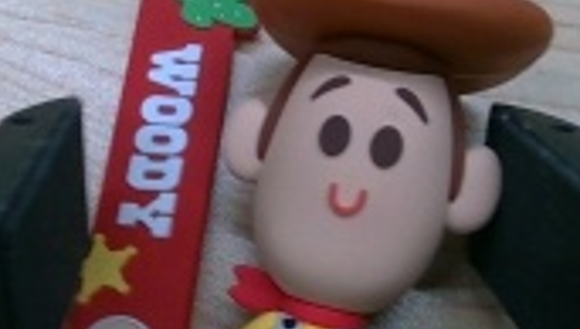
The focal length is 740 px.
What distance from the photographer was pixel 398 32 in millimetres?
87

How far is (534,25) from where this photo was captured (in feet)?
0.259

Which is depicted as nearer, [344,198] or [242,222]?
[344,198]

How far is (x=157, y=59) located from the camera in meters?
0.114

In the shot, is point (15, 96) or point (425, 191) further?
point (15, 96)

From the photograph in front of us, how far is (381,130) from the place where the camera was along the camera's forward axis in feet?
0.301

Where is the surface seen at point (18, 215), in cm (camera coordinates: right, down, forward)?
(-2.5, 0.5, 6.7)

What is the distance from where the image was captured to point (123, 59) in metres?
0.120

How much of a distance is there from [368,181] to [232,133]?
22mm

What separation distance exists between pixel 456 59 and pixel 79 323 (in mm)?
56

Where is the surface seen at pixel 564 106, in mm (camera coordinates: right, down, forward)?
(43, -9, 120)

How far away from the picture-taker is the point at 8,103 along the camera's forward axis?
0.382 feet

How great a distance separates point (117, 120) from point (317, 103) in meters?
0.033

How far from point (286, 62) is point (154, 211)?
35 mm

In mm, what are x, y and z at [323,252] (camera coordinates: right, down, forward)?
(4, 11, 91)

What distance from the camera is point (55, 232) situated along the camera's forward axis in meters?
0.077

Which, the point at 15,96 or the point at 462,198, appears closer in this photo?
the point at 462,198

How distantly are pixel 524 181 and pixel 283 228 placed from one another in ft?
0.094

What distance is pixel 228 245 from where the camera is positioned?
110mm

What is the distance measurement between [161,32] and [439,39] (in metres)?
0.050

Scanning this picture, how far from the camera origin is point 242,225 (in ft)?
0.364
